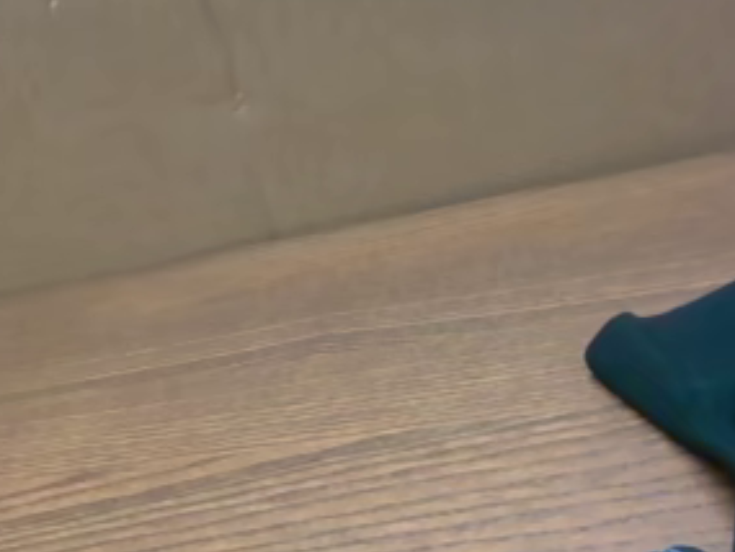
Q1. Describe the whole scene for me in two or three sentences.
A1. A brown surface with a wood-grain pattern meets a plain grey-brown upright surface behind it. A dark teal object with smooth, rounded edges comes in from the right side. The picture is somewhat blurry, and most of the surface is bare.

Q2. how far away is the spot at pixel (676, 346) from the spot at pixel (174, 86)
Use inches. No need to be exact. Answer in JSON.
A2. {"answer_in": 14}

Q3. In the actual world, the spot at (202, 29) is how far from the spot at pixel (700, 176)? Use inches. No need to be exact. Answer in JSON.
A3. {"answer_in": 13}

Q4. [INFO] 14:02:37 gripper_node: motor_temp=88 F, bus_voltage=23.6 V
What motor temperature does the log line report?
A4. 88 F

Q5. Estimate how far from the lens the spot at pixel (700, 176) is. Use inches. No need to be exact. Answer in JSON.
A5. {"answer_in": 23}

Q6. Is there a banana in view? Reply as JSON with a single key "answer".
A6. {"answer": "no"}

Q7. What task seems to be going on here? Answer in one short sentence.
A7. No clear task can be made out from this view.

